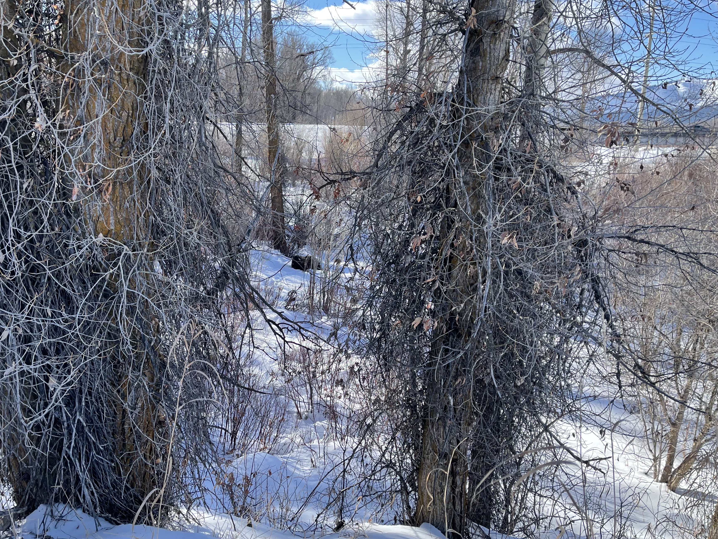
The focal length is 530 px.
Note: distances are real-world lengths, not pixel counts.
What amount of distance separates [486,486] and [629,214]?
4.25m

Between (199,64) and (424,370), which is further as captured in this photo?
(424,370)

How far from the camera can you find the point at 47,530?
10.8 feet

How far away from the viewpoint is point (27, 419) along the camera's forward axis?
128 inches

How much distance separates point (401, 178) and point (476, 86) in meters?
0.86

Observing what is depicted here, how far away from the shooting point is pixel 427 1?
4.00 meters

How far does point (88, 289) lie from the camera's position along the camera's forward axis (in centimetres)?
328

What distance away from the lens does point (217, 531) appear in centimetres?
406

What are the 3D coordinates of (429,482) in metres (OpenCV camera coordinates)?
(0.57, 1.71, 4.35)

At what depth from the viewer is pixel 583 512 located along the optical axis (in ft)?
11.7

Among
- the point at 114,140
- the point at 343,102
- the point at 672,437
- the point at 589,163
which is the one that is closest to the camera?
the point at 114,140

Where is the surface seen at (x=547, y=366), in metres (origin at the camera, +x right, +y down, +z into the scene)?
(1.43, 0.73, 4.14)

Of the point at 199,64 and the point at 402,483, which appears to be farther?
the point at 402,483

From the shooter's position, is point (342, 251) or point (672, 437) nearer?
point (342, 251)

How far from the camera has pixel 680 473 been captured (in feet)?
29.3

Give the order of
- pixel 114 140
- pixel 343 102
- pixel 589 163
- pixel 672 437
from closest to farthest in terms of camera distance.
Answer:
pixel 114 140
pixel 589 163
pixel 343 102
pixel 672 437

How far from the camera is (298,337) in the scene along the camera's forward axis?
1048cm

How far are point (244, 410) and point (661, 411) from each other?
7906mm

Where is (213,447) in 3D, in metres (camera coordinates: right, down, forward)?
(-1.14, 1.39, 4.14)

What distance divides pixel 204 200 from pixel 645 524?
795cm

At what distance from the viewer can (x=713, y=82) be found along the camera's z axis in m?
4.42

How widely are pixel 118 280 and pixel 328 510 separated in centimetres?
350

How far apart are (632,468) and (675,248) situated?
5320 millimetres
